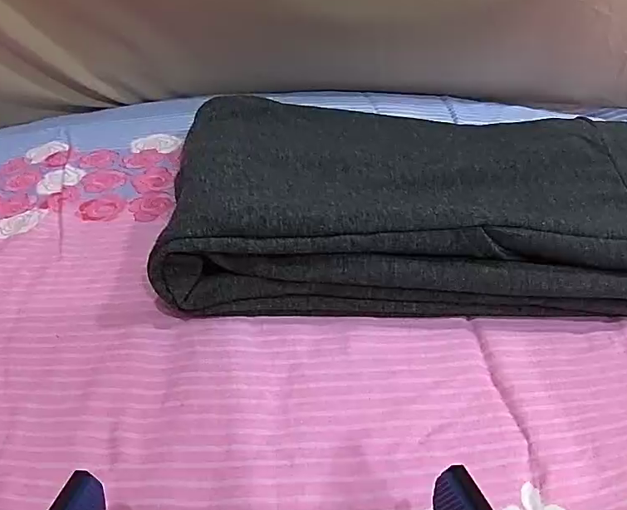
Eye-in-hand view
> Can you tell me which is farther away, the pants at <443, 219> or the pink bedspread at <269, 402>?
The pants.
> So how far away from us is the spot at pixel <251, 59> in this picture?
0.401 meters.
> What's the depth to the spot at pixel <516, 74>?
0.430 meters.
> In the actual world, the pants at <443, 219> is how far from the pink bedspread at <269, 402>?
0.097 meters.
> please estimate depth for the spot at pixel <137, 182>
0.305 meters.
> Depth estimate for the spot at pixel <525, 508>, please.
0.137 meters.
